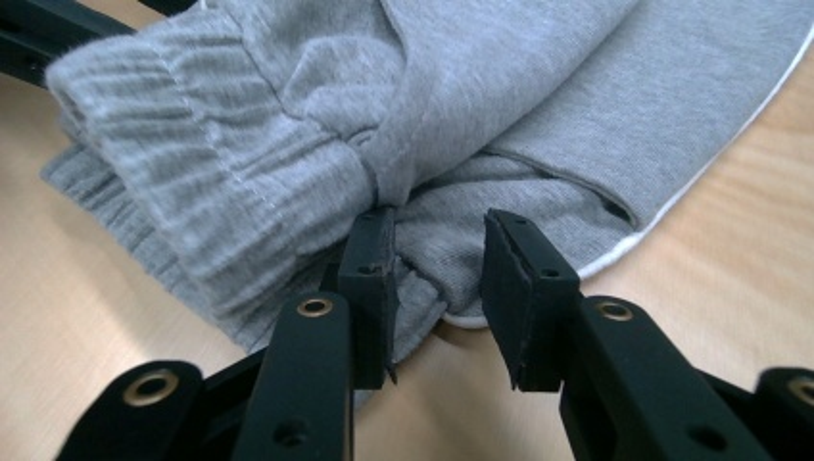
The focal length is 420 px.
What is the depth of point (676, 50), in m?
0.16
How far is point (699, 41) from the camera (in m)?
0.16
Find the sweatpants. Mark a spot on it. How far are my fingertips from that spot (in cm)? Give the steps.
Where the fingertips would meet: at (439, 254), depth ≈ 11.2 cm
Sweatpants: at (436, 254), depth ≈ 10.5 cm
Ahead = object depth - fingertip depth = 10.5 - 11.2 = -0.7 cm
Right of the fingertips ≈ -0.1 cm
Down from the fingertips ≈ 0.0 cm
Distance = sqrt(ahead^2 + right^2 + down^2) = sqrt((-0.7)^2 + (-0.1)^2 + 0.0^2) = 0.7 cm
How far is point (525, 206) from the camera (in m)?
0.12
